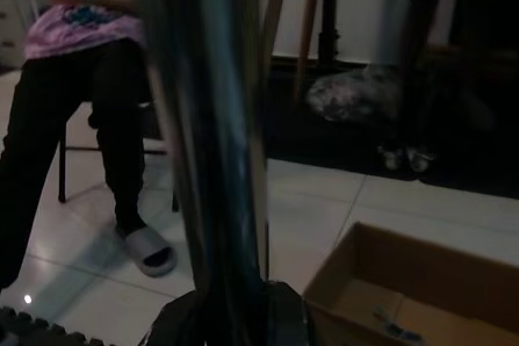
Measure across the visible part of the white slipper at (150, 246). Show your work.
True size ≈ 9.1 cm
Edge pixels: (132, 260), (162, 238)
Apparent size = √((162 − 132)² + (260 − 238)²) = 37 px
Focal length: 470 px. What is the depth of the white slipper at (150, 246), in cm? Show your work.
Distance from the camera = focal length × true size ÷ apparent size = 470 × 9.1 ÷ 37 = 115.6 cm
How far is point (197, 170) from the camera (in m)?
0.08
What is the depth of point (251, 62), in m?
0.08
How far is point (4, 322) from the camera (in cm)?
100.1
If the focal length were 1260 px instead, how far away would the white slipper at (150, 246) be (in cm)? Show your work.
Distance from the camera = focal length × true size ÷ apparent size = 1260 × 9.1 ÷ 37 = 309.9 cm
